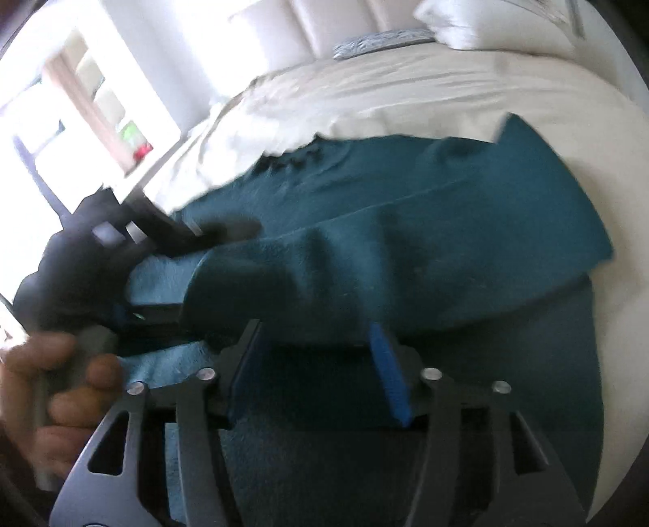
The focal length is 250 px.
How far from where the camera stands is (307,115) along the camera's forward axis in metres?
0.593

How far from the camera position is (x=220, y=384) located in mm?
71

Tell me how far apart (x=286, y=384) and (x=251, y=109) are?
1174 millimetres

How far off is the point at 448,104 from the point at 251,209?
43.8 centimetres

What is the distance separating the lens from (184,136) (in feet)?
6.713

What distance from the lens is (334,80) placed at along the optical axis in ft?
2.695

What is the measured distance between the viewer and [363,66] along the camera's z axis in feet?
2.865

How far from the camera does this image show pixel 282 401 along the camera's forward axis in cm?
14.8

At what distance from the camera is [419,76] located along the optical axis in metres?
0.555

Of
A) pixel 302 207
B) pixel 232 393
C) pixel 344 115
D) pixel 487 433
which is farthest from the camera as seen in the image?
pixel 344 115

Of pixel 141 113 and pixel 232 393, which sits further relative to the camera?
pixel 141 113

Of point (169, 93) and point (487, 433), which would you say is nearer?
point (487, 433)

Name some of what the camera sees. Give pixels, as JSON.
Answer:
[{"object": "sweater", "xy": [426, 243]}, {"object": "bright window", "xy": [89, 101]}, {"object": "padded headboard", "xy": [345, 24]}]

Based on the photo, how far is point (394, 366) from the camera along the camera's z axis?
81 mm

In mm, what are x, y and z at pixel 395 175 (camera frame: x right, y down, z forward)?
(93, -110, 283)

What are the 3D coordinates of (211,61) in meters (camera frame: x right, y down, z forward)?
(-1.037, -1.978, 1.661)

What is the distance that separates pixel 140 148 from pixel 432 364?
3.117 meters
